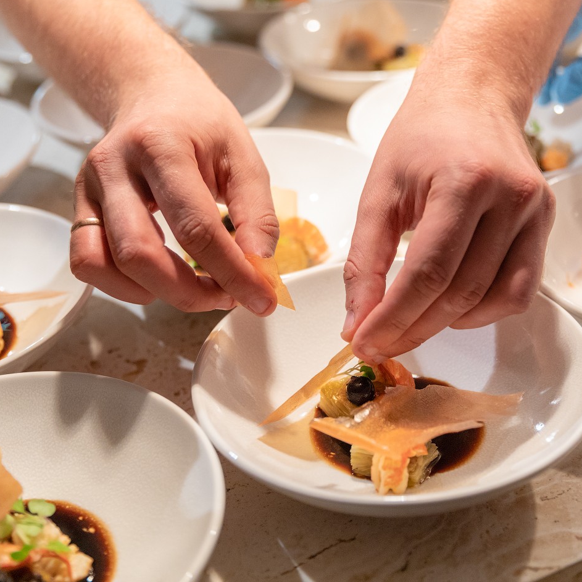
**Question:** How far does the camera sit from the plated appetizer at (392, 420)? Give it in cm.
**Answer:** 54.6

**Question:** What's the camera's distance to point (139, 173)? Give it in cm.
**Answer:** 56.3

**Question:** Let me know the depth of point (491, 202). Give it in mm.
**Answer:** 512

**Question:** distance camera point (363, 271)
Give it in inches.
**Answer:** 21.5

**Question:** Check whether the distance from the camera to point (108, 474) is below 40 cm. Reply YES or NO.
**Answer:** NO

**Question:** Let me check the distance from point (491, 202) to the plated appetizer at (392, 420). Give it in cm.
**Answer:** 12.3

